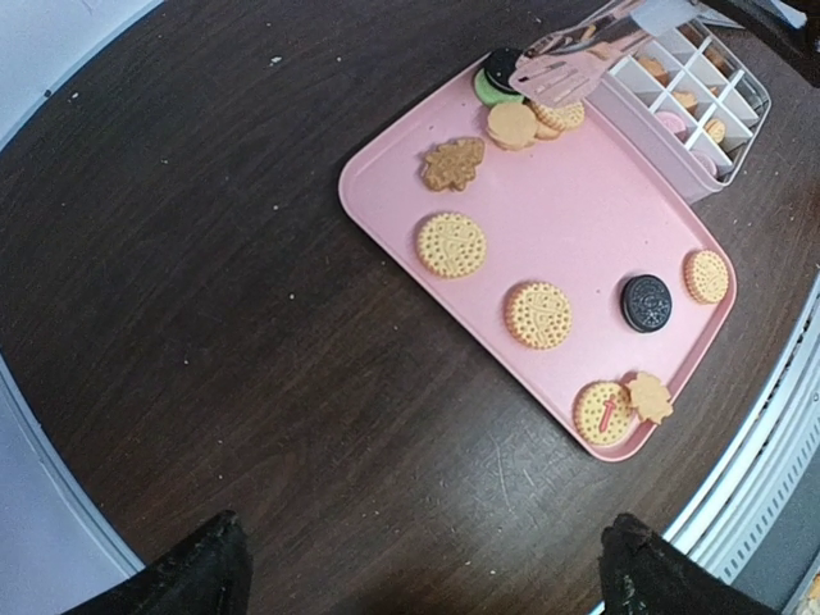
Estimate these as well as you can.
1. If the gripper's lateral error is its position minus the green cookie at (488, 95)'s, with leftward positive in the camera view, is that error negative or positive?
positive
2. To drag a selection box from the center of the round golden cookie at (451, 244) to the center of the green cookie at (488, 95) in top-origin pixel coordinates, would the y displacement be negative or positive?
negative
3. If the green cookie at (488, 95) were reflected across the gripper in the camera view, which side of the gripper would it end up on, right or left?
left
